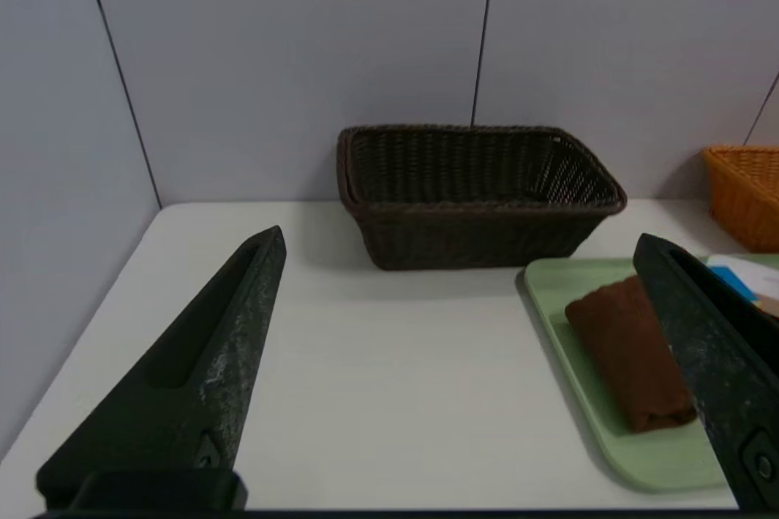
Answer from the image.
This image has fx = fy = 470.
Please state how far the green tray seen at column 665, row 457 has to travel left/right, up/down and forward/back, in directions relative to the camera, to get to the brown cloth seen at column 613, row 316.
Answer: 2.2 centimetres left, 10.2 centimetres up, 4.5 centimetres forward.
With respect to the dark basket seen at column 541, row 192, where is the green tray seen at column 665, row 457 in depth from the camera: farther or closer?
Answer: Closer.
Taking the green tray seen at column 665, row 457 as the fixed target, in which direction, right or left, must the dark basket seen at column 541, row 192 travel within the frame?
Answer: Right.
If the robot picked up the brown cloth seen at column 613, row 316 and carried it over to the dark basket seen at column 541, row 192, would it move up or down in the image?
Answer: Up.
